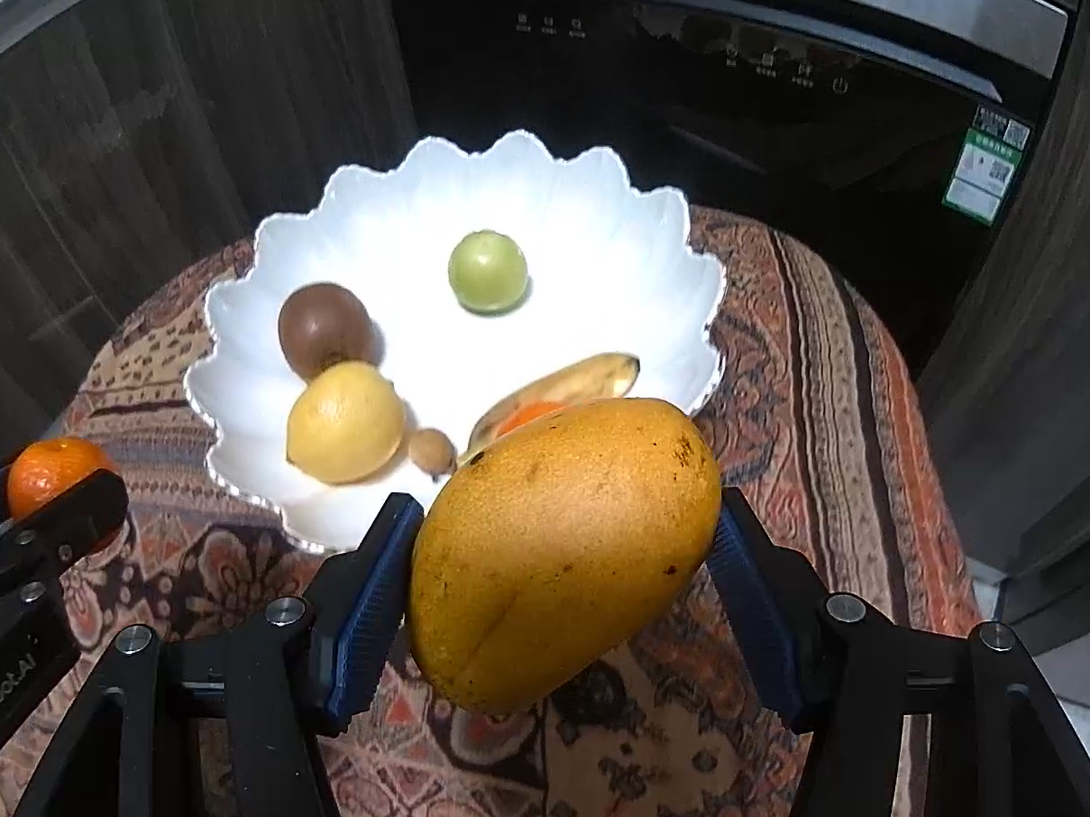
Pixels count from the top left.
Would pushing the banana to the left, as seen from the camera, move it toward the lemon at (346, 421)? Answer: yes
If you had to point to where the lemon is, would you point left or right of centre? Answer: left
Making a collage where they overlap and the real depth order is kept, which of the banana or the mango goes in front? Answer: the mango
